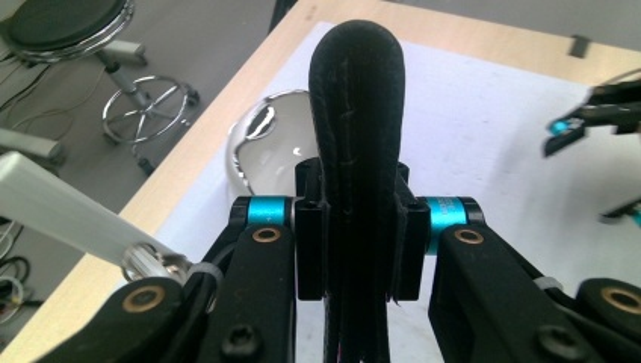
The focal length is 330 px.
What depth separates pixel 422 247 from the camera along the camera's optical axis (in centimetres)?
8.3

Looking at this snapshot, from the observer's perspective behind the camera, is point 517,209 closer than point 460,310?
No

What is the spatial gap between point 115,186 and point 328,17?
3.453 ft

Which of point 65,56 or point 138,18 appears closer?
point 65,56

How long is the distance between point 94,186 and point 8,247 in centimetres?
33.8

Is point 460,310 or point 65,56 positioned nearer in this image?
point 460,310

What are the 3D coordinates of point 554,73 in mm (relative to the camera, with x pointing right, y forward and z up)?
(327, 457, 152)

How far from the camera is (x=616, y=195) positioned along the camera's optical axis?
0.35 metres

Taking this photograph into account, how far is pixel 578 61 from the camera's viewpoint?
0.46 meters

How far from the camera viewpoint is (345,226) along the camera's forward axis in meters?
0.08

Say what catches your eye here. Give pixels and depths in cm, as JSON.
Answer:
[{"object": "case", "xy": [357, 114], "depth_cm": 7.7}]

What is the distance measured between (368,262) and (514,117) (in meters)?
0.41

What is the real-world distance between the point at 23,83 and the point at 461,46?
6.464 ft

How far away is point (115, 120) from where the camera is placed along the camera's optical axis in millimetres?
1313

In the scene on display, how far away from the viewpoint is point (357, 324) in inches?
3.48

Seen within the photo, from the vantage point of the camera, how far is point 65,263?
110.1cm

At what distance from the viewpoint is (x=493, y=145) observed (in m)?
0.39

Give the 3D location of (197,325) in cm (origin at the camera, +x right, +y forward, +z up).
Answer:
(-2.2, 5.9, -2.6)
